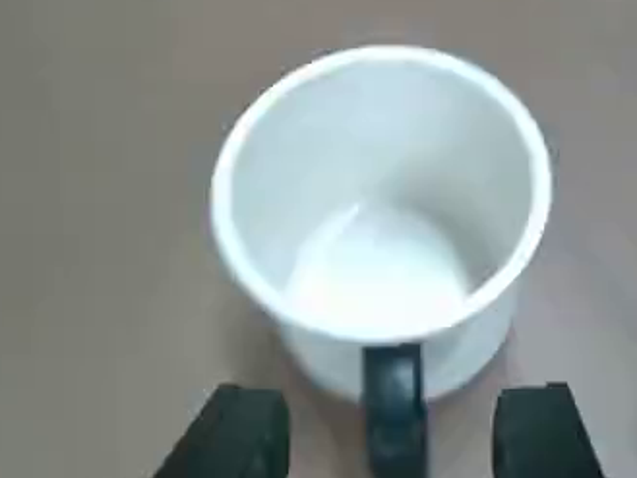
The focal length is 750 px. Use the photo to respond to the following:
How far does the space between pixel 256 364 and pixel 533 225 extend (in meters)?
0.127

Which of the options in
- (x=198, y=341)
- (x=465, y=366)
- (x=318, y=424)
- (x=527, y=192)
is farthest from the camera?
(x=198, y=341)

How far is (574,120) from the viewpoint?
0.308m

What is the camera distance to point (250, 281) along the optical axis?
0.198m

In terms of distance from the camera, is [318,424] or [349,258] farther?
[349,258]

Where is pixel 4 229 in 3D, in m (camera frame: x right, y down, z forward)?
(-0.124, -0.005, 0.325)

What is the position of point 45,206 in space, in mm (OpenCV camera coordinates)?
(-110, -14, 327)

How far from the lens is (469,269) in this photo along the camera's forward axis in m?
0.279

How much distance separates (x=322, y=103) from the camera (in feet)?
0.790

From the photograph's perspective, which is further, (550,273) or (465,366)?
(550,273)

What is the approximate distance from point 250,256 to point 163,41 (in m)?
0.180

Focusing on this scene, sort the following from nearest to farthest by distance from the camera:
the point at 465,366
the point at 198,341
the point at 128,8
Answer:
the point at 465,366, the point at 198,341, the point at 128,8

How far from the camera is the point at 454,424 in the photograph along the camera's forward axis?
26.0cm

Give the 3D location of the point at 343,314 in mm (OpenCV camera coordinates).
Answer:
(10, 27, 280)

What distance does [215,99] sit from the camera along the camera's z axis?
0.340 meters

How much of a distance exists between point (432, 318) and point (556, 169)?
0.458 feet

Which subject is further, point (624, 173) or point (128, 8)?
point (128, 8)

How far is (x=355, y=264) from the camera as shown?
0.289 m

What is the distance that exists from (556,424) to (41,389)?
21.5cm

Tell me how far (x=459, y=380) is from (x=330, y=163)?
0.087m

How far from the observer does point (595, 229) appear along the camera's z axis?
28.4cm

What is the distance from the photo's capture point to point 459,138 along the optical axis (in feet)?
0.799

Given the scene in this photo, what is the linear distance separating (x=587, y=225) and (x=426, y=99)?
0.309 ft
